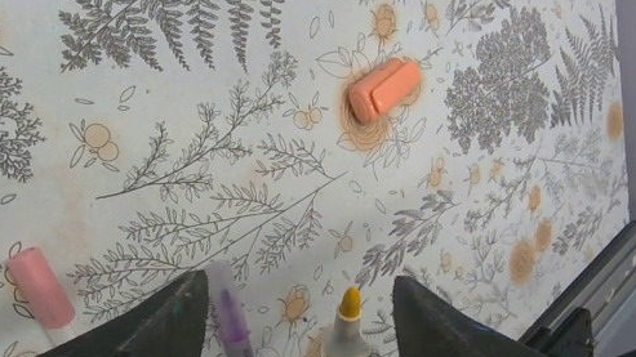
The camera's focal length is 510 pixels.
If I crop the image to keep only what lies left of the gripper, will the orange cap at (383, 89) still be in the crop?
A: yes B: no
B
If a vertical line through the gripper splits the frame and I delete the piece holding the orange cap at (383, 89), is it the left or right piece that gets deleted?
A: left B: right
B
